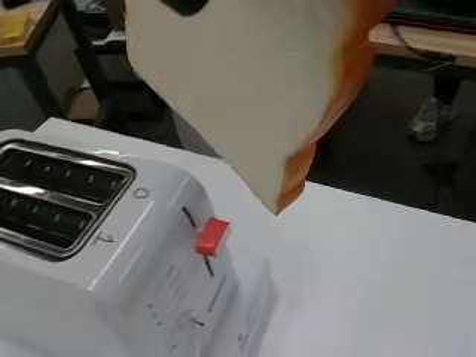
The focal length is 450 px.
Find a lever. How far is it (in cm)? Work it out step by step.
Pixel: (211, 237)
Edges: (202, 255), (220, 219)
Span in the image = sqrt((220 - 202)^2 + (255 - 219)^2) = 40 px
True span: about 3.6 cm
Distance from the camera = focal length * true span / span in the image = 450 * 3.6 / 40 = 40.5 cm
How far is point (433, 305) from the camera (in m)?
0.524
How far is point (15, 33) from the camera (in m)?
1.262
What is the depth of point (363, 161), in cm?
187.7
